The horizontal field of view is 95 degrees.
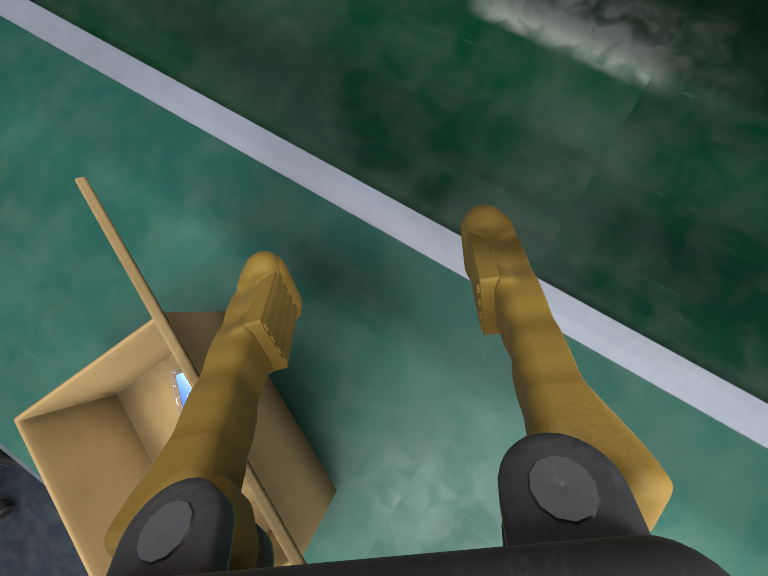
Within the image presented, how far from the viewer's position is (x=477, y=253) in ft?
0.348

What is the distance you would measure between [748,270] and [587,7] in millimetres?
271

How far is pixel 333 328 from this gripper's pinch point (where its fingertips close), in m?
0.208

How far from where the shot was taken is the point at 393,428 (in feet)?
1.051

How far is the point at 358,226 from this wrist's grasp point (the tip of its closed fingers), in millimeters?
207

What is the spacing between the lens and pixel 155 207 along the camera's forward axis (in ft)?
1.203

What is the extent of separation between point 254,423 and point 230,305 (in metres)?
0.041

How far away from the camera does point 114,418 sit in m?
0.339

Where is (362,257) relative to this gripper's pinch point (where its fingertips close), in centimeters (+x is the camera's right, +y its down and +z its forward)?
(-1.7, -2.0, 19.8)

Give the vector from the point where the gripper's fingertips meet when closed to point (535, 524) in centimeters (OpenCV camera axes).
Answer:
(2.4, 4.2, -8.7)

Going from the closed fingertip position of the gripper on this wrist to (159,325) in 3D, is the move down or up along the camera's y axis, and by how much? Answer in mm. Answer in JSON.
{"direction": "down", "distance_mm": 22}

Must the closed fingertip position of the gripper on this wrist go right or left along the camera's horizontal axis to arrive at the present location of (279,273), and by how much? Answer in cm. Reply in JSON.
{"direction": "left", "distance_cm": 3.5}

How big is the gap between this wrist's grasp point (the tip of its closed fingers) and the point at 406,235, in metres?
0.198

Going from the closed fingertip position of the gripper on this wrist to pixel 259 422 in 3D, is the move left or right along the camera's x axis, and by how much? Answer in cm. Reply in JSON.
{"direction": "left", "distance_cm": 9.7}

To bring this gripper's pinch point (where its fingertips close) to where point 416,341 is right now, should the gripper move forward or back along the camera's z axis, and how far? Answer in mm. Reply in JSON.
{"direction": "forward", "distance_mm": 186}

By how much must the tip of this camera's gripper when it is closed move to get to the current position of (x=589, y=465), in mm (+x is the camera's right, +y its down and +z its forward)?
(34, 36, -83)

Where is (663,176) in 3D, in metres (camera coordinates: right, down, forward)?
(0.243, -0.097, 0.305)

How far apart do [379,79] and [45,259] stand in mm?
405

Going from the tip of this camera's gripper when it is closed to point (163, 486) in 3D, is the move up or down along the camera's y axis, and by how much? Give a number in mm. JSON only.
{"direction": "down", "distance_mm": 48}

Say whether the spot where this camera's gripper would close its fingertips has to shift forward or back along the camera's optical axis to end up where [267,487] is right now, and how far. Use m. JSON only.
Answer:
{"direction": "forward", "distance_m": 0.112}
